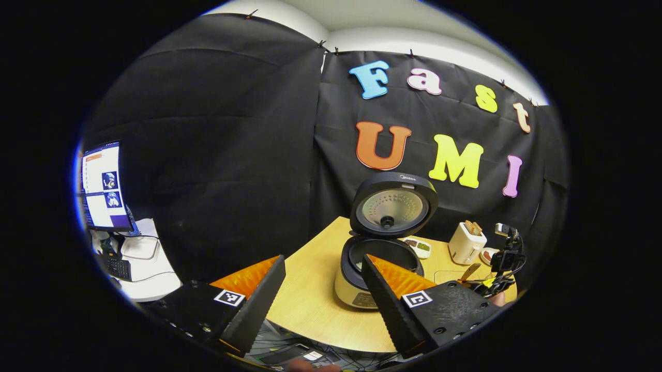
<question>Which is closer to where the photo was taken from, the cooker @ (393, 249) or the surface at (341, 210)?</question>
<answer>the cooker @ (393, 249)</answer>
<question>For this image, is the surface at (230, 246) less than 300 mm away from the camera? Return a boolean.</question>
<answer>false</answer>
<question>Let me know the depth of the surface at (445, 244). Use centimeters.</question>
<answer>approximately 67.6 cm</answer>
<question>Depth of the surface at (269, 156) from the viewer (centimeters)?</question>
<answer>approximately 78.4 cm</answer>
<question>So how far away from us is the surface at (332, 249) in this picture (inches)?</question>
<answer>approximately 24.7 in</answer>
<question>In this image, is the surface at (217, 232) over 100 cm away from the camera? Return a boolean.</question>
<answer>false</answer>
